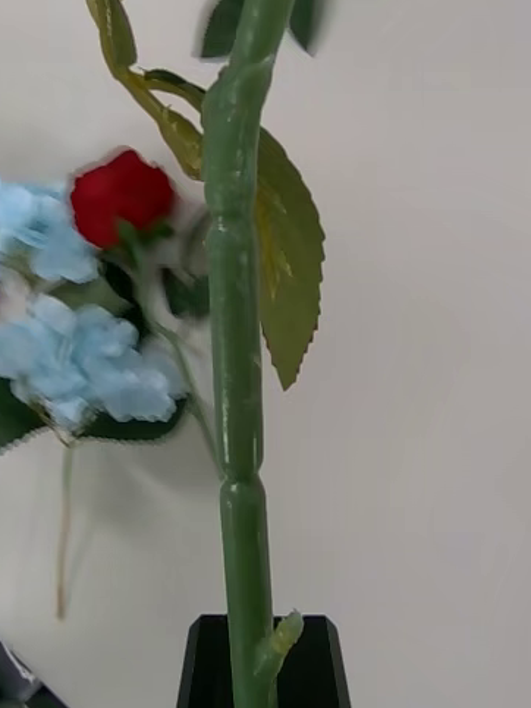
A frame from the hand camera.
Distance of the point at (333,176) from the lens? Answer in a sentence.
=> The point at (333,176) sits about 38.4 cm away.
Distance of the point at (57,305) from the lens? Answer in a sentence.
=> The point at (57,305) sits about 40.7 cm away.
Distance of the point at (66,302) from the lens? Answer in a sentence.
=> The point at (66,302) sits about 47.5 cm away.
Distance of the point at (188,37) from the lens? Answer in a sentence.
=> The point at (188,37) sits about 44.5 cm away.
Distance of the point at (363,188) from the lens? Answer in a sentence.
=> The point at (363,188) sits about 37.2 cm away.
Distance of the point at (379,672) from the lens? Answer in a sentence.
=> The point at (379,672) sits about 37.5 cm away.
